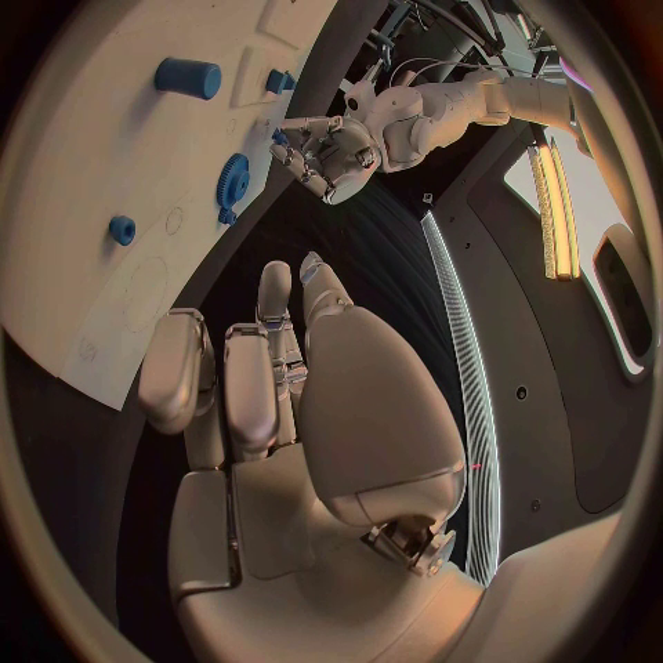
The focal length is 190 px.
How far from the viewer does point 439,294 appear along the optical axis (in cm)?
187.1

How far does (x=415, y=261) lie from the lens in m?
1.73

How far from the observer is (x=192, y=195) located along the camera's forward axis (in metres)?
0.14

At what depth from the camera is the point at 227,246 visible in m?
0.32

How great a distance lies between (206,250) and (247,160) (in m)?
0.12

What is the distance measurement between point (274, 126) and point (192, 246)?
0.683 feet

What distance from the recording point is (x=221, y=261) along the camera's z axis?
0.33 m

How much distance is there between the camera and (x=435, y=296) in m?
1.76

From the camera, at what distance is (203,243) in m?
0.21

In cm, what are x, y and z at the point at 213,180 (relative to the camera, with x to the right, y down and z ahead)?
(-12.8, -13.7, 16.2)

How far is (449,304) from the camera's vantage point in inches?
72.81

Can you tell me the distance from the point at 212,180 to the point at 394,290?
4.036 feet

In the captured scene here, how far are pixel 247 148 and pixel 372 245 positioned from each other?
1217 millimetres

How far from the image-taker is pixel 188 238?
16.9 cm

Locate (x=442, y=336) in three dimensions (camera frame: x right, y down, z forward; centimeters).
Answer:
(106.0, 4.3, 150.6)

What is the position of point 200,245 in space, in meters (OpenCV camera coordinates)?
(-0.166, -0.091, 0.204)

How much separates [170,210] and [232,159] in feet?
0.33

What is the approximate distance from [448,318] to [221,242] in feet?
6.97
